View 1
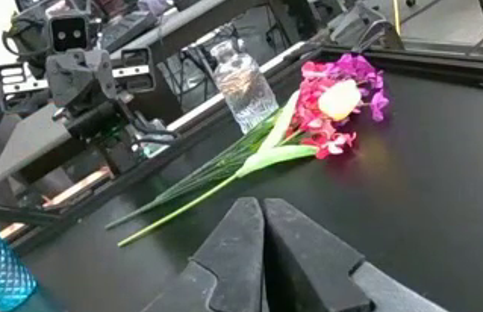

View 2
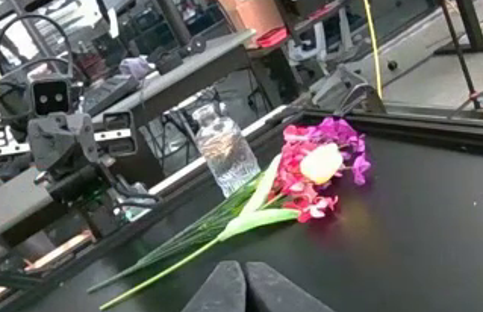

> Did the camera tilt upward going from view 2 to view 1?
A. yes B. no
B
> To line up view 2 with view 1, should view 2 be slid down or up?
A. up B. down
A
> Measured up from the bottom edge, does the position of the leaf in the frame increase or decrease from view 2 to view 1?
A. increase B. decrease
A
